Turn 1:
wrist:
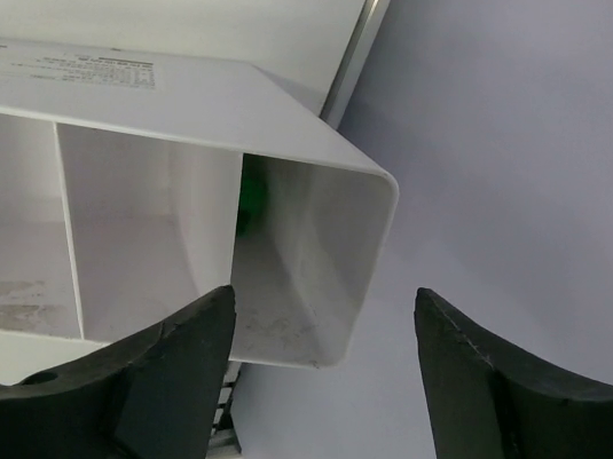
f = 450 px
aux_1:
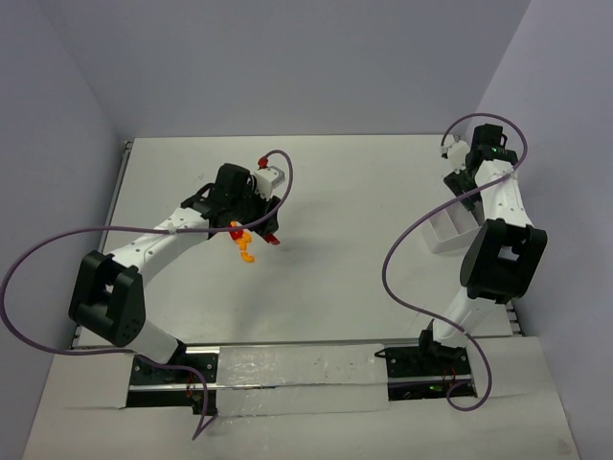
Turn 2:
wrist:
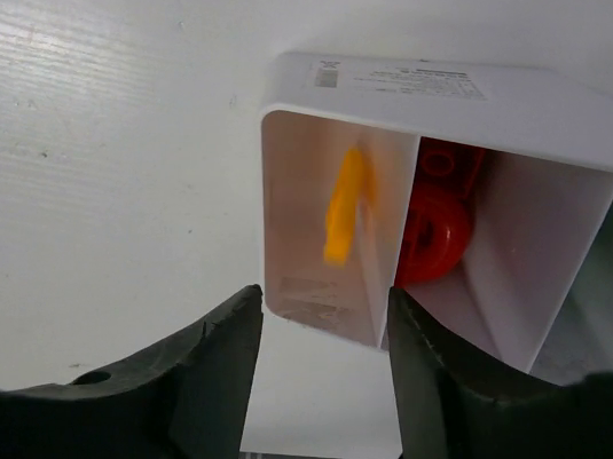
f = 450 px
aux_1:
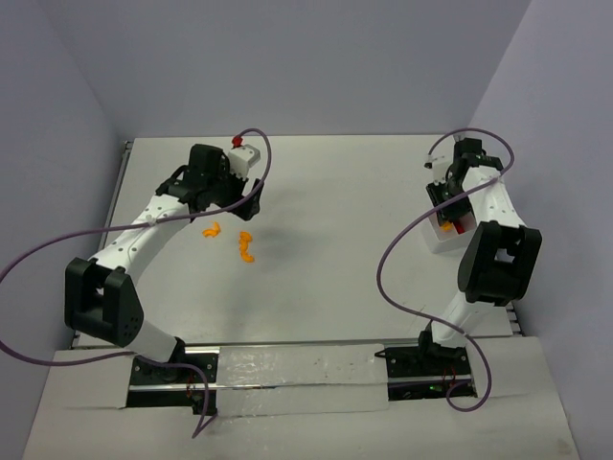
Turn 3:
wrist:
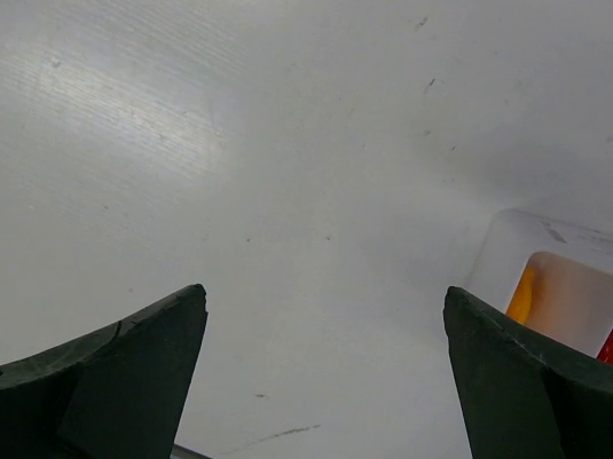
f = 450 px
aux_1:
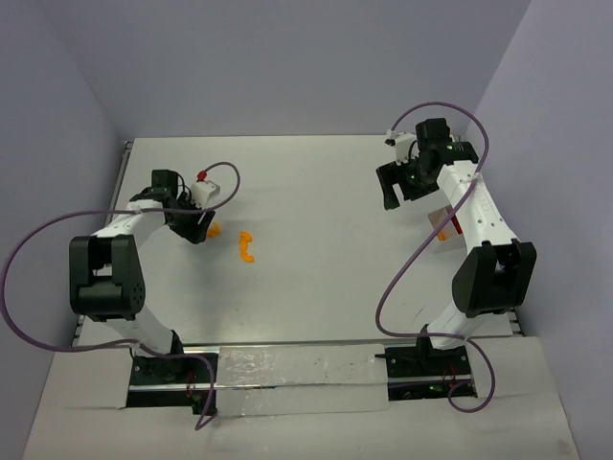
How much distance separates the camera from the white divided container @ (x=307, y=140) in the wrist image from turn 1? 156 mm.
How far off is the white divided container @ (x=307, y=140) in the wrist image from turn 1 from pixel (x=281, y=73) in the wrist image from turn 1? 113 mm.
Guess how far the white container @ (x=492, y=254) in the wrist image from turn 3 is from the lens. 286 mm.
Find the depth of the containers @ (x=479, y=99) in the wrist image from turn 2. 159 mm.
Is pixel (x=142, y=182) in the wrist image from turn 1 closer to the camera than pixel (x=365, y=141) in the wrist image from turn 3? Yes.
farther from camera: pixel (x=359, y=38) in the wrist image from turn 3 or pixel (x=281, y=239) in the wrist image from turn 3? Pixel (x=281, y=239) in the wrist image from turn 3.
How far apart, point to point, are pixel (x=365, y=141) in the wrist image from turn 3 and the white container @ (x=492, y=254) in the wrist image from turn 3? 111 mm.
